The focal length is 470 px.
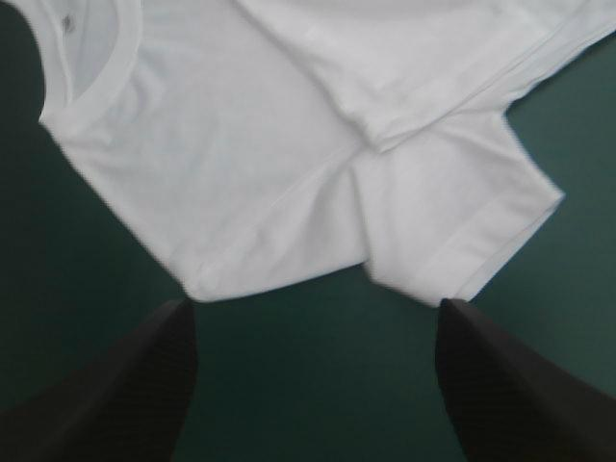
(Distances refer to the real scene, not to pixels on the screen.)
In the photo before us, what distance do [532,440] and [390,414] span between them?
0.752 feet

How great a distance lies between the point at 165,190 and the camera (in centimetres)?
35.0

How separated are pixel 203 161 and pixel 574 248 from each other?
0.793 ft

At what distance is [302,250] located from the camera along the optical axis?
31.2 centimetres

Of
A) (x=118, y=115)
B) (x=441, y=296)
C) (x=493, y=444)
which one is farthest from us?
(x=118, y=115)

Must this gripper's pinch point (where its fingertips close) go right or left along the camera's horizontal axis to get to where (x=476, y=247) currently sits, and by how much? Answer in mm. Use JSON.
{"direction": "right", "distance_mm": 95}

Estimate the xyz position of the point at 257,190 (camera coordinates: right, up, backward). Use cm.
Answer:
(-3.4, 1.3, -32.7)

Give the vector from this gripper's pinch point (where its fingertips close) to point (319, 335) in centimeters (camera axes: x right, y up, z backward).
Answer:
(0.7, -4.9, -18.2)

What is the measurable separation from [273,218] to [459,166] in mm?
123

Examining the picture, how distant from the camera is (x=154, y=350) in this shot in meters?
0.10

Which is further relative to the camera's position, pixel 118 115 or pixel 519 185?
pixel 118 115

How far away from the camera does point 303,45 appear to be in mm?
322

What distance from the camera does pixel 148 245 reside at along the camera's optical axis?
35.0cm

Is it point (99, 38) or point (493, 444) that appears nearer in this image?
point (493, 444)

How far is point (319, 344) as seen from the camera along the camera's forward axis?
0.995ft

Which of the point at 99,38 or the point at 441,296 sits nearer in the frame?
the point at 441,296

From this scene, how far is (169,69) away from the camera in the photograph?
1.176ft

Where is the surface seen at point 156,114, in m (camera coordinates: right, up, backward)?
(-0.113, 0.071, -0.360)

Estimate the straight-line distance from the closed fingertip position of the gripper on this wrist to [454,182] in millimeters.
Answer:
182

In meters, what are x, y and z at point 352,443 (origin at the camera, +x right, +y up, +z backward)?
(0.028, -0.142, -0.290)

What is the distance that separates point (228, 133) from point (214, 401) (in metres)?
0.18

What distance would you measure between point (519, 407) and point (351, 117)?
0.800 ft

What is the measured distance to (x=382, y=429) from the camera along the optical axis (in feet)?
0.94

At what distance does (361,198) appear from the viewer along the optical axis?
0.932 feet

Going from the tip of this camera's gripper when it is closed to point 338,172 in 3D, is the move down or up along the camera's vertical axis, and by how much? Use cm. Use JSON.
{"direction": "up", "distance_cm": 5.5}

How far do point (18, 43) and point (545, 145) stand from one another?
0.42m

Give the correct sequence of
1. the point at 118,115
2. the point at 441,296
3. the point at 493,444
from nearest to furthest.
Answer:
the point at 493,444 → the point at 441,296 → the point at 118,115
